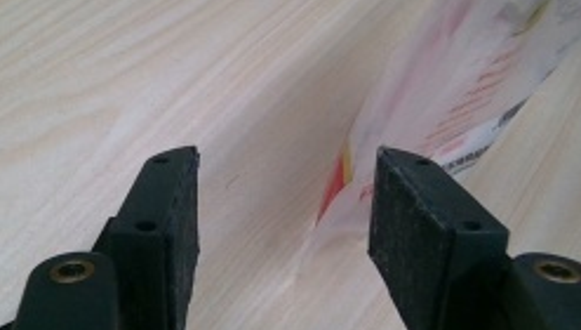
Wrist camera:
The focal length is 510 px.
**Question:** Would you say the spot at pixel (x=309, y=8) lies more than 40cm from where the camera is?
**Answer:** nope

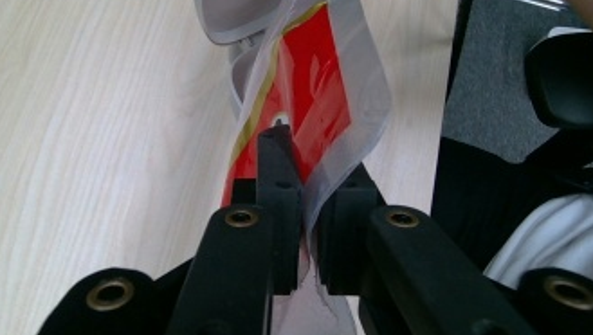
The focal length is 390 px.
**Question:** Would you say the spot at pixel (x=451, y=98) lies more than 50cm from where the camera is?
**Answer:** yep

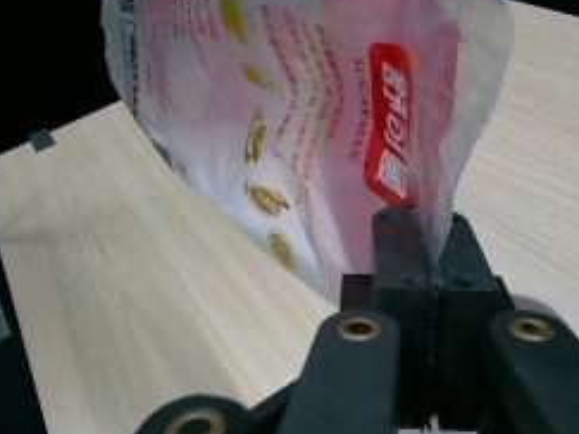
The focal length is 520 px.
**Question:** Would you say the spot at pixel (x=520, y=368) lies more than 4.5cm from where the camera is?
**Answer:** yep

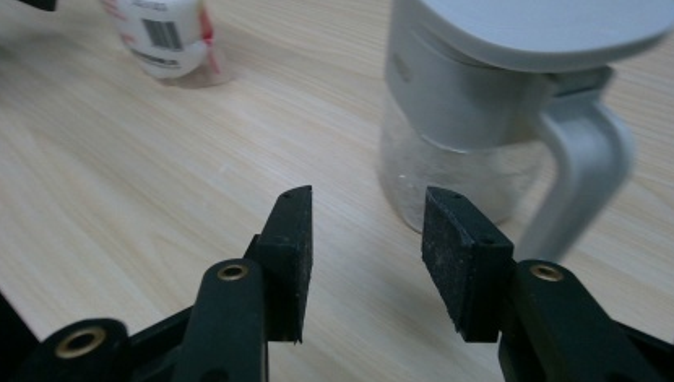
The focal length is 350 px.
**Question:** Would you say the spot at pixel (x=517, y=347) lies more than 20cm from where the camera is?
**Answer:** nope

